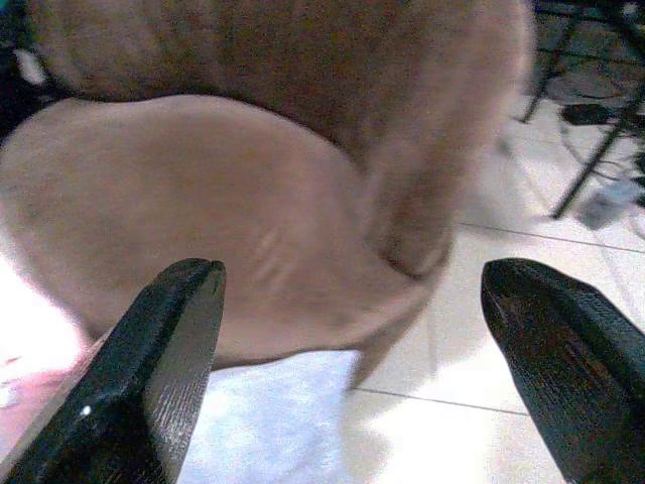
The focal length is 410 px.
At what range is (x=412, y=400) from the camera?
83.4 centimetres

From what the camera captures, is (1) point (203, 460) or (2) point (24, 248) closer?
(1) point (203, 460)

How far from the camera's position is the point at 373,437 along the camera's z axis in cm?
78.1

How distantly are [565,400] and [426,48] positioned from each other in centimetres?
54.0

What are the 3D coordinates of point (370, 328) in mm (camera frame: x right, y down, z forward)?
(63, 117, 532)

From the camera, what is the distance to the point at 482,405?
839 mm

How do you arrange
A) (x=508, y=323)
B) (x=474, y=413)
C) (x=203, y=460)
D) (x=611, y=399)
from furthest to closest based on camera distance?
(x=474, y=413) → (x=203, y=460) → (x=508, y=323) → (x=611, y=399)

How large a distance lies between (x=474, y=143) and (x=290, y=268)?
268 mm

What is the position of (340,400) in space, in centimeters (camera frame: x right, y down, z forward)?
(2.0, 17.6, 44.3)

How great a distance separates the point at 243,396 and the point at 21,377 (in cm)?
22.8

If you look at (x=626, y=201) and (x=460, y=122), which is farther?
(x=626, y=201)

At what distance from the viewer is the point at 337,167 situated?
72.1 cm

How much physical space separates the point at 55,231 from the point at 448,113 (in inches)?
20.35

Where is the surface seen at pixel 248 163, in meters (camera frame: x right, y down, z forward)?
(-0.120, -0.121, 0.670)

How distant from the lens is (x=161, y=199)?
0.578 m

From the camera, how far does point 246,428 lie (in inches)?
16.20

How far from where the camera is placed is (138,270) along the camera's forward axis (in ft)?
1.666

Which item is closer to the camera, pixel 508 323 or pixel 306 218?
pixel 508 323

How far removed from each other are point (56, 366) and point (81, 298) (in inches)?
3.07

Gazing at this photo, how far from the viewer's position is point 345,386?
45.3 centimetres

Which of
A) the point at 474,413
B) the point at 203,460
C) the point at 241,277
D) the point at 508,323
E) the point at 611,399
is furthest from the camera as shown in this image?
the point at 474,413

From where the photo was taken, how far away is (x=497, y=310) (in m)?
0.098

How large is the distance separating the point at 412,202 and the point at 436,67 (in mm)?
169
